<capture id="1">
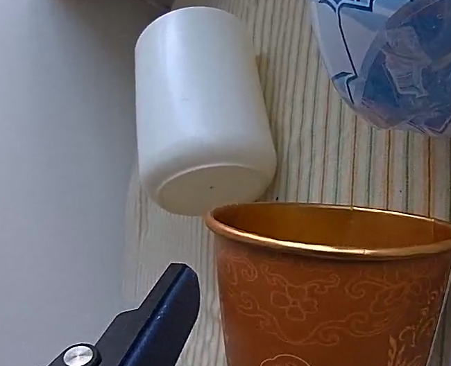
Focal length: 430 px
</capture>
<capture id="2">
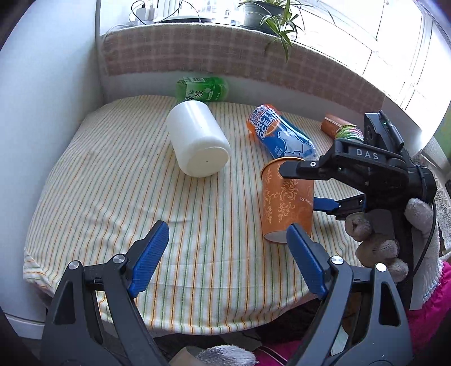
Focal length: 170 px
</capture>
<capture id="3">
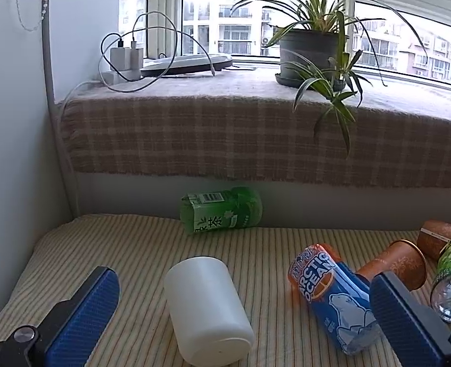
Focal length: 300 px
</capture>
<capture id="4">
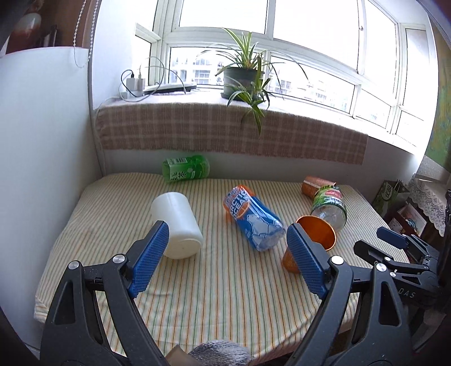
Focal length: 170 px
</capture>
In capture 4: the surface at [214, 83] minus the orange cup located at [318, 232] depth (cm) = 79.9
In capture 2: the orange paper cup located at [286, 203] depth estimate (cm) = 16.9
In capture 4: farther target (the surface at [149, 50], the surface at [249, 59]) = surface at [149, 50]
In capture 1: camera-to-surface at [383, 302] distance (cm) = 8.2
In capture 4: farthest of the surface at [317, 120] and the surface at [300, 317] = surface at [317, 120]
